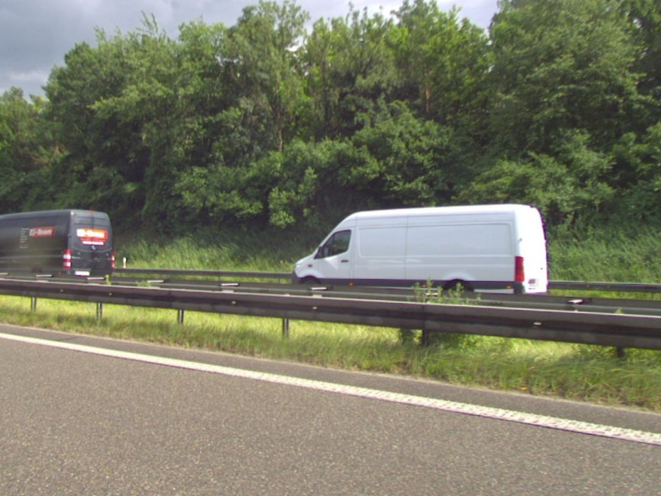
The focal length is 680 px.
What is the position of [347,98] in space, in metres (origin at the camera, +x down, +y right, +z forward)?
(-8.96, 0.94, 42.70)

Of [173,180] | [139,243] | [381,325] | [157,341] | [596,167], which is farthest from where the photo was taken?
[173,180]

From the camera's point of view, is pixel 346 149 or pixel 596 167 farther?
pixel 346 149

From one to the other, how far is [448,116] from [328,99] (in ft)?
25.3

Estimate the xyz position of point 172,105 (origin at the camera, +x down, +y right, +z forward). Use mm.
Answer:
(-9907, -11250, 47305)

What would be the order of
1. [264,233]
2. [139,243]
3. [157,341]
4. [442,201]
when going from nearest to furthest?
1. [157,341]
2. [139,243]
3. [442,201]
4. [264,233]

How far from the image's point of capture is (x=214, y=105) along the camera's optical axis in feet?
166

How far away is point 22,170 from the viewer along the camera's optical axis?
6556cm

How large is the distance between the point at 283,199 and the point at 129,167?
18.4 meters

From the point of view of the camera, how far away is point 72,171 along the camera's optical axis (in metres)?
57.8

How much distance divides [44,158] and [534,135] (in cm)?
5295

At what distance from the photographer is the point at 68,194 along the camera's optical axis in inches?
2326

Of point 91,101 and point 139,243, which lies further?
point 91,101

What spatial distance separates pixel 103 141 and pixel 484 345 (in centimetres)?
4852

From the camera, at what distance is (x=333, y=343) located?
8823 millimetres

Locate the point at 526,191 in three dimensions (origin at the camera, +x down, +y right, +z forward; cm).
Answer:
(-256, 897, 3394)

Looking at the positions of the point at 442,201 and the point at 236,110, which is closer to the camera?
the point at 442,201

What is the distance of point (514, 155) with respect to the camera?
36478 millimetres

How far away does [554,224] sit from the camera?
16.5m

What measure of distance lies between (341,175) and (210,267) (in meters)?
9.67

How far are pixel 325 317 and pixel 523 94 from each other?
1203 inches

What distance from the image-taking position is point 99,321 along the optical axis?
10926mm

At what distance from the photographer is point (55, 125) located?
194ft
